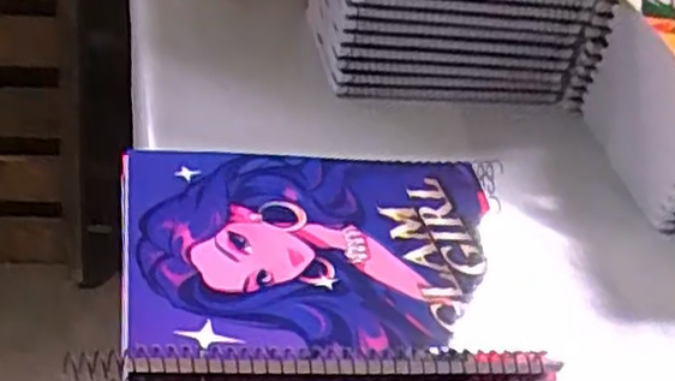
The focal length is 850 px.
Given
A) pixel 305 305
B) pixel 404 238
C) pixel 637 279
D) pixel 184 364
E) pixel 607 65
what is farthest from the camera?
pixel 607 65

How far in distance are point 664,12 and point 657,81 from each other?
5.5 cm

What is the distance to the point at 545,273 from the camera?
52.1cm

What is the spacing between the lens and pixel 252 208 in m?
0.438

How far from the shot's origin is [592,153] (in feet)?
2.397

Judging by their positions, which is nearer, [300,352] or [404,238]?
[300,352]

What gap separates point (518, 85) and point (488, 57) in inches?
1.69

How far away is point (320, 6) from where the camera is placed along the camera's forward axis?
762 millimetres

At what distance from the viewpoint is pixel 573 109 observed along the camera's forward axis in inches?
29.38

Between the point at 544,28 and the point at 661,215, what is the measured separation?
0.571 ft

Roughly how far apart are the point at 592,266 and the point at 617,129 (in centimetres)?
13.3

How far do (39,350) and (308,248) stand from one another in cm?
107.5

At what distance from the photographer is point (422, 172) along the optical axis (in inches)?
19.16

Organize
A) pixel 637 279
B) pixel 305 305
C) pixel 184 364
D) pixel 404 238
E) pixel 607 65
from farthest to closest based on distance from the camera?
pixel 607 65, pixel 637 279, pixel 404 238, pixel 305 305, pixel 184 364

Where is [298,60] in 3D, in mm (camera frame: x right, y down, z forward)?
(-39, -128, 846)

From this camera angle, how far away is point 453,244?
1.451 feet

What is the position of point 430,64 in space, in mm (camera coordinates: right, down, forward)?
(74, -102, 706)

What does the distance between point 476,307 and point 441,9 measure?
0.323m

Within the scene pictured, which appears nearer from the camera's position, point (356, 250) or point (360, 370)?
point (360, 370)

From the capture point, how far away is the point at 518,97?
0.742 meters

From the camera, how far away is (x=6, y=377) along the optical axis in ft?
4.408

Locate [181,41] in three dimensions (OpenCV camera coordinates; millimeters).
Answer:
(-165, -158, 894)

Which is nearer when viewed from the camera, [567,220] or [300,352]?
[300,352]
